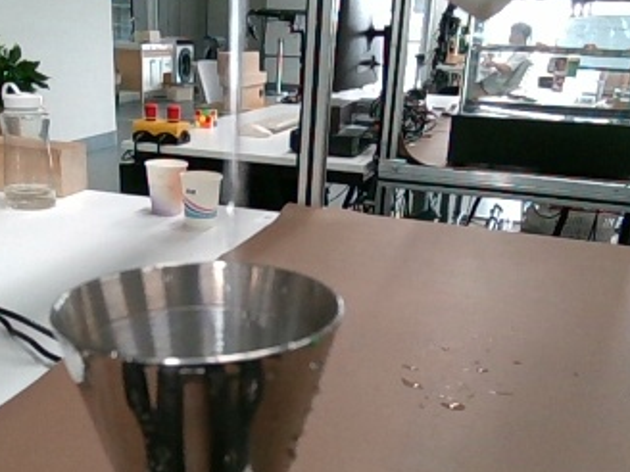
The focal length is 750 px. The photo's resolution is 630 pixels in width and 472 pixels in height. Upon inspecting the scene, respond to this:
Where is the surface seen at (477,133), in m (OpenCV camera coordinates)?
(0.386, -0.241, 1.858)

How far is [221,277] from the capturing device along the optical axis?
0.144 meters

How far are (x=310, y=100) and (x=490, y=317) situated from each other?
606 mm

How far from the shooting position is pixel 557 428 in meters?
0.628

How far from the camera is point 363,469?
545 mm

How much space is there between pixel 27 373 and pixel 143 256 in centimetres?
39.8

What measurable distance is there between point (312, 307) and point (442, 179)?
1753 millimetres

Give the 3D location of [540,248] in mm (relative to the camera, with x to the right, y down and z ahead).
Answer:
(347, 22, 1185)

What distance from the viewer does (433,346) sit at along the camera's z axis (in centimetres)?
78.2

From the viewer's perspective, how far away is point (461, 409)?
651 millimetres

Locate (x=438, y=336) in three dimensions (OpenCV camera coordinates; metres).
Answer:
(0.133, 0.111, 0.813)

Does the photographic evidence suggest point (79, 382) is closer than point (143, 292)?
Yes

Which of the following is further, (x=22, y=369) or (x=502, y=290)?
(x=502, y=290)

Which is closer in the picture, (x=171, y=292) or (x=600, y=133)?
(x=171, y=292)

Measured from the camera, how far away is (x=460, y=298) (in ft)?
3.079

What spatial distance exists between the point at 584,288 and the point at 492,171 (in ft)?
2.918

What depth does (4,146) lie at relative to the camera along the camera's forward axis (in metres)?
1.292

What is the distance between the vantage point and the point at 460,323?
2.810ft

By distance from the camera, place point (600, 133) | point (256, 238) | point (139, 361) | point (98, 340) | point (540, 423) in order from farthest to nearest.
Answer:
point (600, 133), point (256, 238), point (540, 423), point (98, 340), point (139, 361)

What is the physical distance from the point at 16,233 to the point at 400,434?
2.547 ft

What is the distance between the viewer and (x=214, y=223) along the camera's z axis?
4.108ft

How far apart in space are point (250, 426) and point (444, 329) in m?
0.745

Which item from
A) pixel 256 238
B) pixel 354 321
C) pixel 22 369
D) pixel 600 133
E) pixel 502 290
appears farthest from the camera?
pixel 600 133
